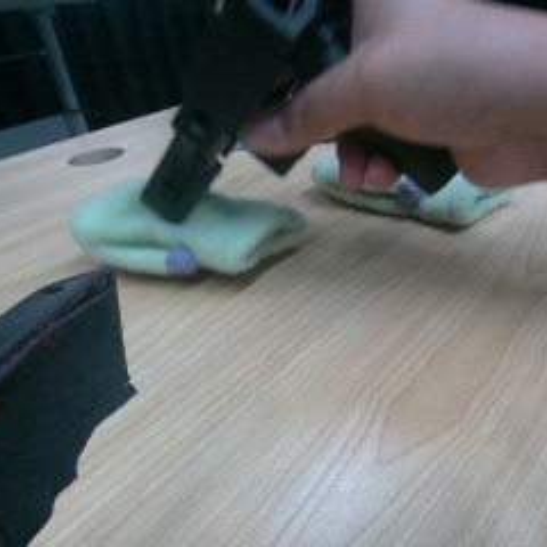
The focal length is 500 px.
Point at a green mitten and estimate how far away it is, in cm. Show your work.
Location: (233, 233)
Endpoints: (74, 215), (281, 251)
Span in pixels = sqrt((281 - 74)^2 + (251 - 215)^2) = 210 px
True span: about 10.8 cm
Depth = focal length * true span / span in pixels = 500 * 10.8 / 210 = 25.7 cm
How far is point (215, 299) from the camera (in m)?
0.238
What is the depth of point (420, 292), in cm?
23.0
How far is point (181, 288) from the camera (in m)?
0.249
